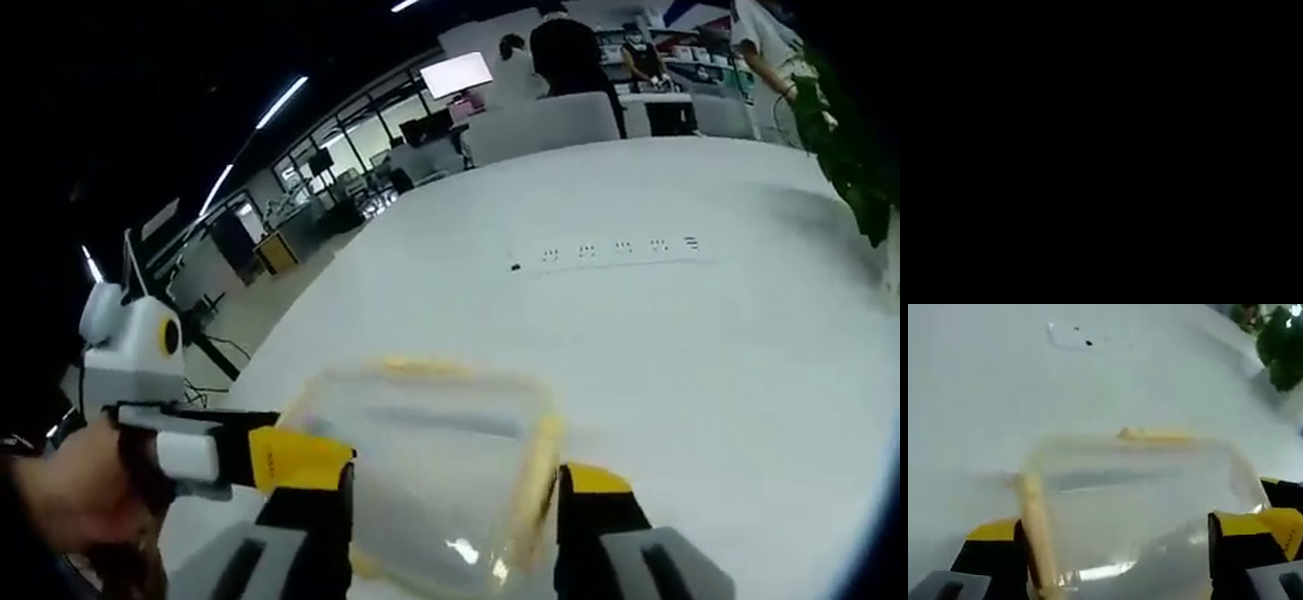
Query: Which sits closer to the camera, the broad white table @ x=918, y=385 or point x=1079, y=396, in this frame?
[A] the broad white table @ x=918, y=385
[B] point x=1079, y=396
Result: [A]
Query: Which sits closer to the camera, point x=1081, y=481 or point x=1054, y=418, in this frame?
[A] point x=1081, y=481
[B] point x=1054, y=418
Result: [A]
Query: Which sits closer to the camera, point x=1295, y=513 or point x=1250, y=323, in this frame?
[A] point x=1250, y=323
[B] point x=1295, y=513
Result: [B]
Query: Which sits closer to the camera, point x=1293, y=429 or point x=932, y=486, in this frame?
[A] point x=1293, y=429
[B] point x=932, y=486
Result: [B]
Query: Between the broad white table @ x=918, y=385 and point x=932, y=486, what's the distance?
[A] 20.3 cm
[B] 4.7 cm
[C] 9.8 cm
[D] 42.2 cm
Result: [C]
Query: Determine the distance from point x=1081, y=481 to point x=1295, y=513.
[A] 29.8 cm
[B] 14.7 cm
Result: [B]
Query: Work out how far point x=1079, y=396 is from point x=1054, y=418.
[A] 2.3 cm
[B] 8.0 cm
[C] 1.3 cm
[D] 4.3 cm
Result: [D]
